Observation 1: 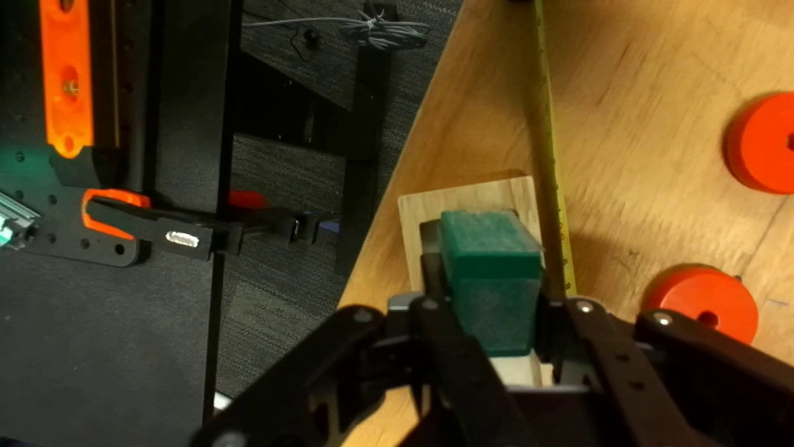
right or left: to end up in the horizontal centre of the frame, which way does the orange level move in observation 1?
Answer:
Right
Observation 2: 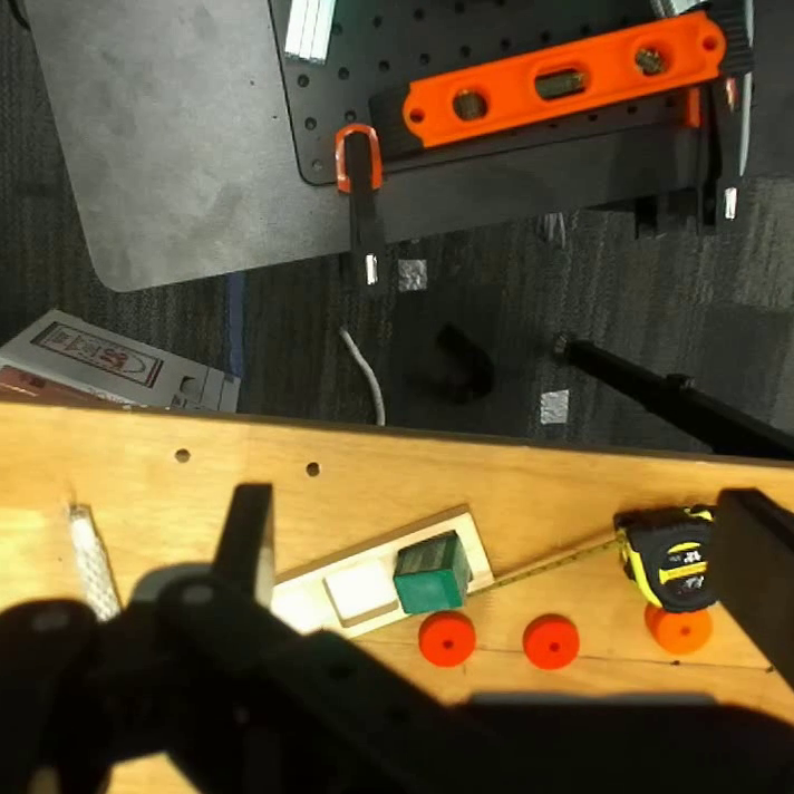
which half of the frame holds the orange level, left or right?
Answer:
Right
